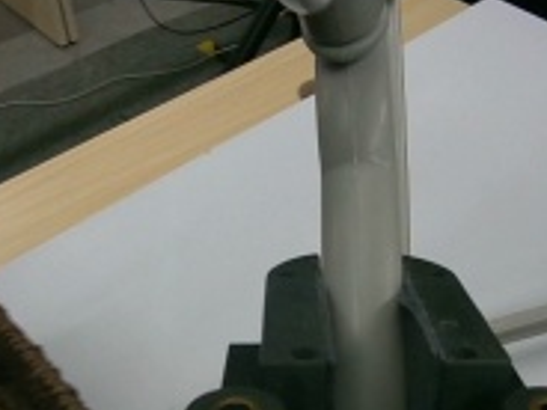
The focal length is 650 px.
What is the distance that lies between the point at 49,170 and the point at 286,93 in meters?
0.22

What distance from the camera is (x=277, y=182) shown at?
501mm

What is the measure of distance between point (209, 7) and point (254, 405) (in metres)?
2.03

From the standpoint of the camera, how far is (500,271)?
44.1 cm

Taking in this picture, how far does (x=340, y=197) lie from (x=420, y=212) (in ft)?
1.26

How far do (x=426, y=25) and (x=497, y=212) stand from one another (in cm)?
29.1

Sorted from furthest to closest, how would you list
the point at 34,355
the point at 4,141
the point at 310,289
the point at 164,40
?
the point at 164,40 > the point at 4,141 > the point at 34,355 > the point at 310,289

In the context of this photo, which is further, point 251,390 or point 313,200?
point 313,200

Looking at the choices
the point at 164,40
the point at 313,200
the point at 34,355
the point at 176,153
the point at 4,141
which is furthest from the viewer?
the point at 164,40

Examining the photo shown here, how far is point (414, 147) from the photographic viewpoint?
53.3 centimetres

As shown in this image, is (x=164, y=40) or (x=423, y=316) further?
(x=164, y=40)

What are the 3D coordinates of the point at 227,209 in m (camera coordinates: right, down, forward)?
(-0.034, 0.004, 0.479)

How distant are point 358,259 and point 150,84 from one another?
1674mm

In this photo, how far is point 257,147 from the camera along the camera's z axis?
531 mm

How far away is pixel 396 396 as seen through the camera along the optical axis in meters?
0.09

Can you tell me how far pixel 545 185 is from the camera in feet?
1.65

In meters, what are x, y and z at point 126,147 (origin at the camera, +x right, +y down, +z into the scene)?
(-0.123, -0.048, 0.556)

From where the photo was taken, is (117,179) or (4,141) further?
(4,141)

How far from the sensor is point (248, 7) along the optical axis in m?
1.98

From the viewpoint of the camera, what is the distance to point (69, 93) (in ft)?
5.52

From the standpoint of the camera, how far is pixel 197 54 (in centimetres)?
182.3

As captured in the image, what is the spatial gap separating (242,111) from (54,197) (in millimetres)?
182

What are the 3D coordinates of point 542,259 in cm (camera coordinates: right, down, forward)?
(19.2, 3.9, 44.9)
